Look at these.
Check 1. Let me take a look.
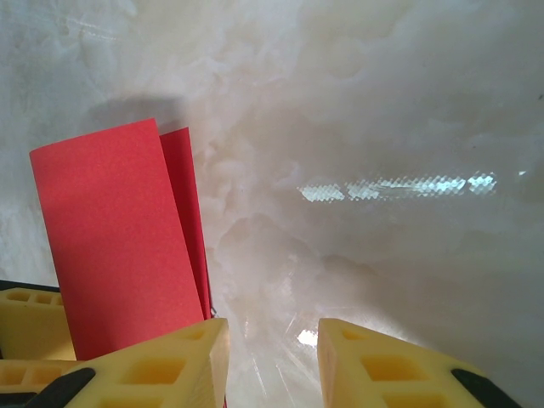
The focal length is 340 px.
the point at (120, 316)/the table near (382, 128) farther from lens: the point at (120, 316)
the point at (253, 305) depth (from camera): 13.1 cm
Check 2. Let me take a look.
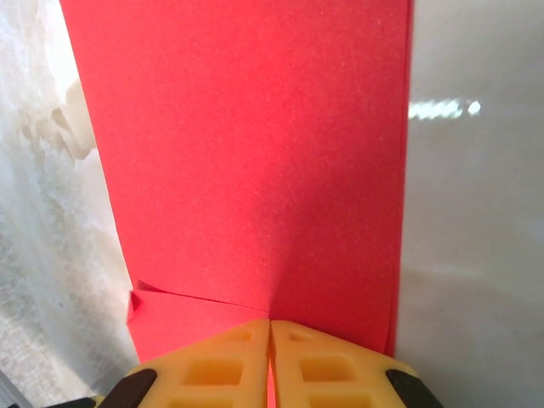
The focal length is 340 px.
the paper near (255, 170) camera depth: 7.9 cm
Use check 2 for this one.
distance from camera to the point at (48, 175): 15.0 cm
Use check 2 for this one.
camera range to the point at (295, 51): 6.4 cm
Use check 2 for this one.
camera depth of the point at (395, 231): 6.3 cm
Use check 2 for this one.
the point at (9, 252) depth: 22.6 cm
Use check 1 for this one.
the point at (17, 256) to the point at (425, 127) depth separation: 21.3 cm
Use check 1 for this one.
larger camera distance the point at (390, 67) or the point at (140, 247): the point at (140, 247)
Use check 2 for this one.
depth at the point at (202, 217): 9.4 cm
